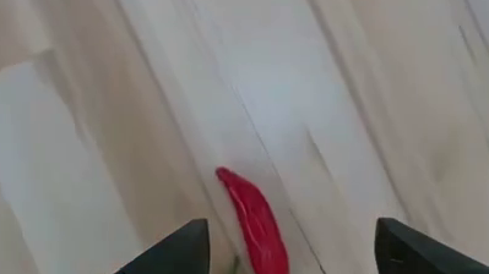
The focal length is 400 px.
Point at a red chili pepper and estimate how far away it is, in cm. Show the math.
Pixel: (266, 247)
Edges: (247, 243), (279, 230)
Size in pixels = √((279 − 247)² + (243 − 230)²) = 35 px
Actual size ≈ 1.4 cm
Depth = focal length × actual size / size in pixels = 400 × 1.4 / 35 = 16.0 cm
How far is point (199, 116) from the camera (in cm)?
17.5
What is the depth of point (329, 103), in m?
0.179
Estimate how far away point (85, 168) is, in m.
0.171
